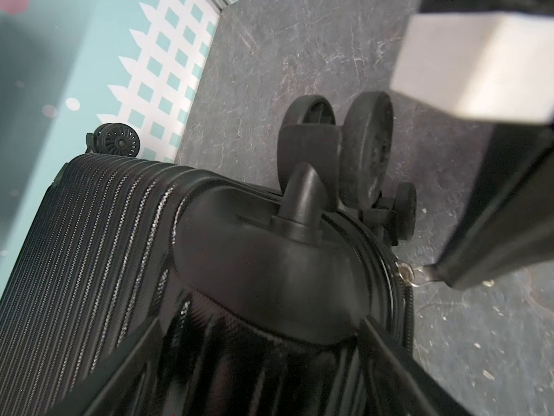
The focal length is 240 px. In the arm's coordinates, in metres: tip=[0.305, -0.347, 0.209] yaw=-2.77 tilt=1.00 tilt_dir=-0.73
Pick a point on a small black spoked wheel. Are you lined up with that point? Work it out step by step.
Small black spoked wheel: at (368, 124)
Going straight down, the gripper lands at: (255, 333)
Gap right in the picture ≈ 0.054 m
Gap up in the picture ≈ 0.068 m
Picture right, in the arm's axes = (cos(yaw), sin(yaw)) = (cos(-2.77), sin(-2.77)) = (-0.932, -0.363)
Picture up, in the arm's axes = (-sin(yaw), cos(yaw)) = (0.363, -0.932)
Move = gap right × picture right + gap up × picture up = 0.054 × (-0.932, -0.363) + 0.068 × (0.363, -0.932) = (-0.026, -0.083) m
Target = tip + move = (0.305, -0.347) + (-0.026, -0.083) = (0.279, -0.430) m
Length of the move = √((-0.026)² + (-0.083)²) = 0.087 m
Lined up (within 0.02 m)? 0.087 ≥ 0.02, so no
